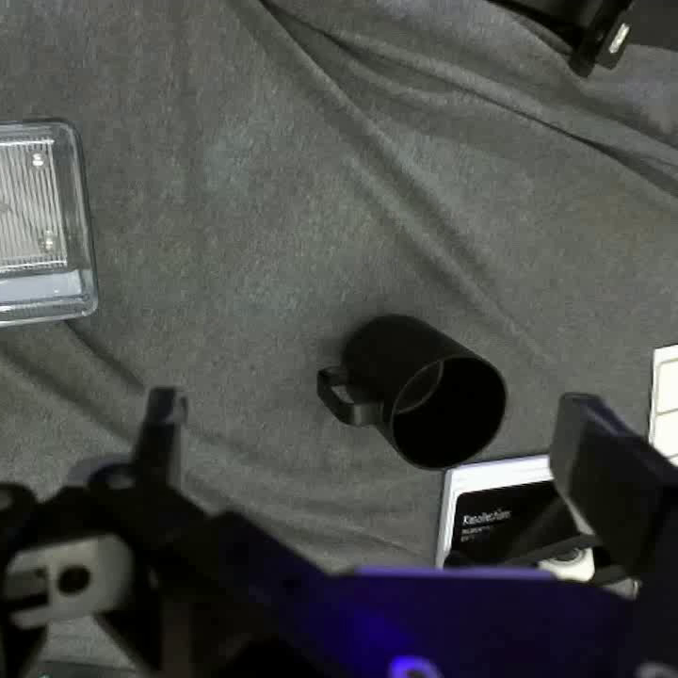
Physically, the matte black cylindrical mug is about 0.123 metres in length.
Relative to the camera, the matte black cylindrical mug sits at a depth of 0.519 metres.
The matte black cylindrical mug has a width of 0.083 metres.
